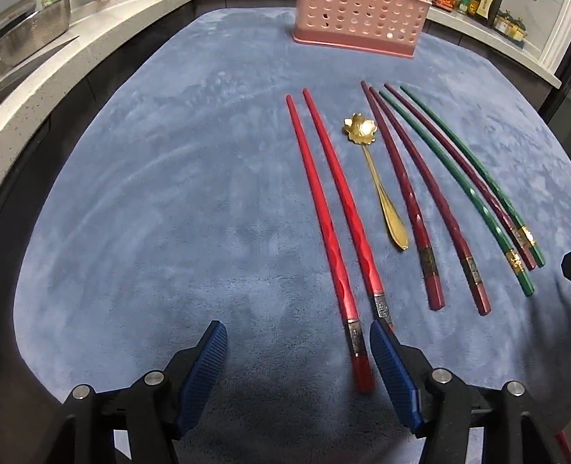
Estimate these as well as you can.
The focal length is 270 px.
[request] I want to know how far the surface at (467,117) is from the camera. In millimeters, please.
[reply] 250 mm.
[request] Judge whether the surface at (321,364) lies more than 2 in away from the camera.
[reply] Yep.
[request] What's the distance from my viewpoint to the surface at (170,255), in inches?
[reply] 6.0 in.
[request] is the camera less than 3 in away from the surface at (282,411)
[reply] Nope.
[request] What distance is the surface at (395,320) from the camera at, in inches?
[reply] 5.4 in.
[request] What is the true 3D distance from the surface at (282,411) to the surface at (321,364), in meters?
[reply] 0.031 m.
